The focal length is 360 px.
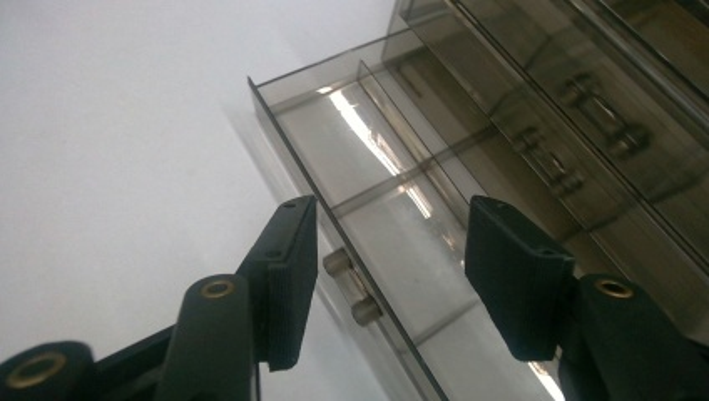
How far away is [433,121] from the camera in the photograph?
222mm

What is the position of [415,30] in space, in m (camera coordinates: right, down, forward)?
(0.033, -0.092, 0.197)

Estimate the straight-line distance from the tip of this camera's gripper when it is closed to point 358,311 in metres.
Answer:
0.061

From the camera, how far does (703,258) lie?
5.08 inches

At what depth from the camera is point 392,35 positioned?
21.6 centimetres

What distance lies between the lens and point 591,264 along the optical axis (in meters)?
0.199

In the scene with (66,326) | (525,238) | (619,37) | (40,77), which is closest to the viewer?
(525,238)

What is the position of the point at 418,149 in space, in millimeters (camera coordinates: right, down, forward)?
(38, -30, 214)

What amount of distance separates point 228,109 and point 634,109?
18.9 cm

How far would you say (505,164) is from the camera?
21.6 centimetres

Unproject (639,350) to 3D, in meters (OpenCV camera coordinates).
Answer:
(0.041, 0.021, 0.052)

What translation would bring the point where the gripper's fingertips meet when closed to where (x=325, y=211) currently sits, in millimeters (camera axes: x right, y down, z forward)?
(-23, -1, 61)

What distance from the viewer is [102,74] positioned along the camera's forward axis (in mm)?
204

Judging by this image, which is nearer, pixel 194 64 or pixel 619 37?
pixel 619 37

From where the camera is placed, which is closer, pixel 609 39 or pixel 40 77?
pixel 609 39

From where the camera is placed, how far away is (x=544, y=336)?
7.2 centimetres

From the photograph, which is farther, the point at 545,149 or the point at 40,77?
the point at 40,77

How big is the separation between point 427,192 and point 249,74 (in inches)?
5.00

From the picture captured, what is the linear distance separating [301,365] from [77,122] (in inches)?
6.68

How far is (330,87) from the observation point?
223 millimetres

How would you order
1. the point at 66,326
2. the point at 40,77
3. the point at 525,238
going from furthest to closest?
the point at 40,77 > the point at 66,326 > the point at 525,238

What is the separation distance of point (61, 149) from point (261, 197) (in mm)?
104

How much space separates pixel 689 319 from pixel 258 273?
171mm

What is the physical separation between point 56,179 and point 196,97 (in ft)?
0.262

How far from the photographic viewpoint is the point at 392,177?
0.205m

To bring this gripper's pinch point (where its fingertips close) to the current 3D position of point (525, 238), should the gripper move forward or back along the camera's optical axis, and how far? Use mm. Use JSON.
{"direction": "back", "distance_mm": 37}

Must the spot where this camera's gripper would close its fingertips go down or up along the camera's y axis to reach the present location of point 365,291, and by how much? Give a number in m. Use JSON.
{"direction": "down", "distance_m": 0.034}
